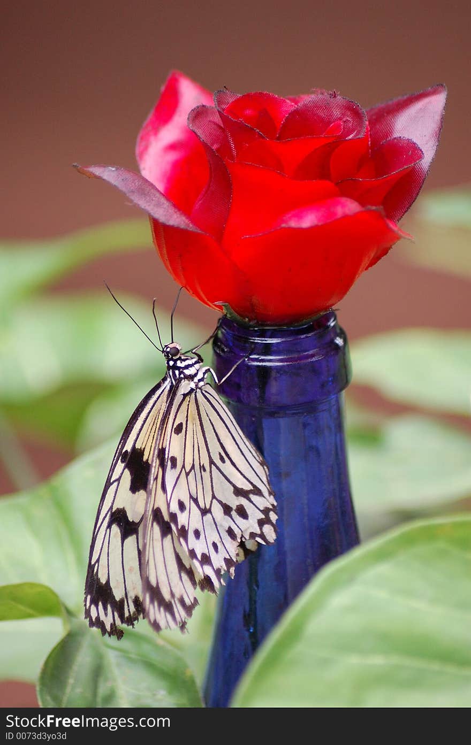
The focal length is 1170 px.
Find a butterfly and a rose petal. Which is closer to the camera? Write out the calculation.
Butterfly: at (176, 502), depth ≈ 29.1 cm
Rose petal: at (310, 265), depth ≈ 25.3 cm
Compare the depths: 25.3 < 29.1
Closer: rose petal
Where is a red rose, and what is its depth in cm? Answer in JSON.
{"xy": [277, 191], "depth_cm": 25.5}
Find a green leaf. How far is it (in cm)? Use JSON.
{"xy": [114, 673], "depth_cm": 30.2}
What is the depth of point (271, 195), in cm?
25.6
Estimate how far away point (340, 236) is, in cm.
24.7
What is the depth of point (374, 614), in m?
0.248
